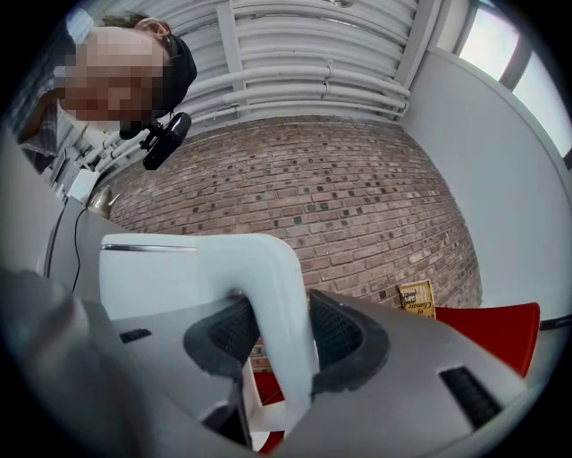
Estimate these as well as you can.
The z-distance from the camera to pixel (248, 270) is 8.0 cm.
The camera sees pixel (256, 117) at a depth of 108.9 cm.
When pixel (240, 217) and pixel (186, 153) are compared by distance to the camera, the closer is pixel (240, 217).
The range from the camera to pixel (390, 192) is 76.6 cm.
